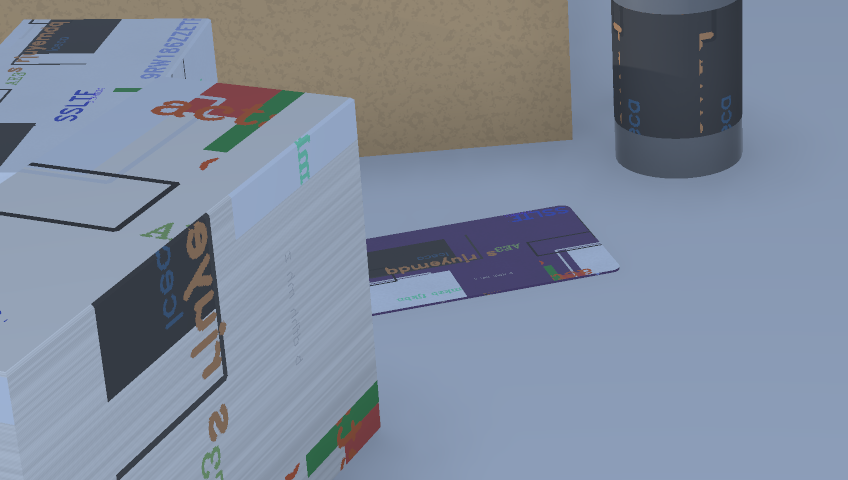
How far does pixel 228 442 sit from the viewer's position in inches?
20.86

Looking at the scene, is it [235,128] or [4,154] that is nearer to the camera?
[235,128]

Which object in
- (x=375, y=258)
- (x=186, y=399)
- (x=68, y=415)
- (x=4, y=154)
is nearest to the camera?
(x=68, y=415)

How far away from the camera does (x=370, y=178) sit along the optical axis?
772 mm

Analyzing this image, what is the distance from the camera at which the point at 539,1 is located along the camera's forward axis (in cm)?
76.9

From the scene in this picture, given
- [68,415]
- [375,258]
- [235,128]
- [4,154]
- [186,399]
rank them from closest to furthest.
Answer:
1. [68,415]
2. [186,399]
3. [235,128]
4. [4,154]
5. [375,258]

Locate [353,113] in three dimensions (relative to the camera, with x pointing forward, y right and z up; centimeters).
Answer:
(56.9, -1.8, 3.3)

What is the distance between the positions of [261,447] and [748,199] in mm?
251

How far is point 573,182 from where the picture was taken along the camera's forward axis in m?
0.757

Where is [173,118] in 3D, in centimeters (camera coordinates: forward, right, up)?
(56.2, -6.5, 3.1)

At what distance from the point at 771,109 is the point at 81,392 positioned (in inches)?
15.89

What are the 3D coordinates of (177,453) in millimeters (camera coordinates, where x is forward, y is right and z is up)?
(508, -58, -50)

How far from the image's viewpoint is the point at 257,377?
0.539 m

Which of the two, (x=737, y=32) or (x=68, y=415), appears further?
(x=737, y=32)

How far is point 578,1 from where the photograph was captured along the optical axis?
0.930m

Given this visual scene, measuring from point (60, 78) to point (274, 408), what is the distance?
16.3 centimetres

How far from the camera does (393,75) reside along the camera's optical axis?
778mm

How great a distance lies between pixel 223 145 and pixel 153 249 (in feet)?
0.198

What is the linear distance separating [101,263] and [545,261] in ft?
0.792

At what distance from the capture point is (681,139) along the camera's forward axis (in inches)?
29.46

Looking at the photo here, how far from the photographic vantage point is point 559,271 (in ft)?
2.272

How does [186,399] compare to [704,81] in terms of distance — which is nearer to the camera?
[186,399]

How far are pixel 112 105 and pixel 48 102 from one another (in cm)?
2.1
